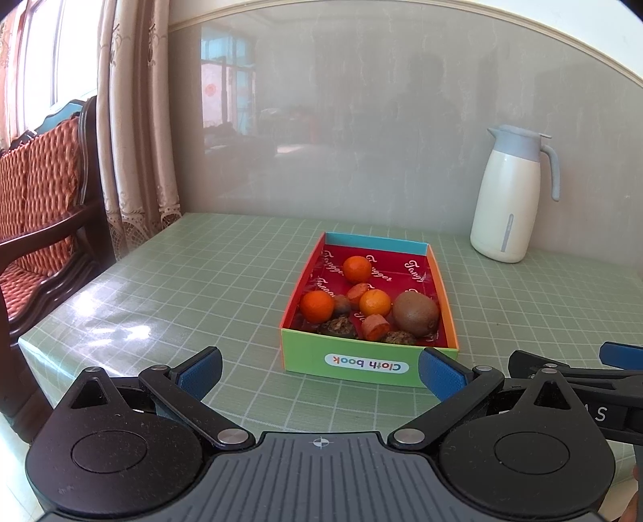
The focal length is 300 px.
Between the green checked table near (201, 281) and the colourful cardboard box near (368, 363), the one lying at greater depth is the green checked table.
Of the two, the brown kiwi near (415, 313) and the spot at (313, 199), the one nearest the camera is the brown kiwi near (415, 313).
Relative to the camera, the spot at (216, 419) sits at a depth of 7 cm.
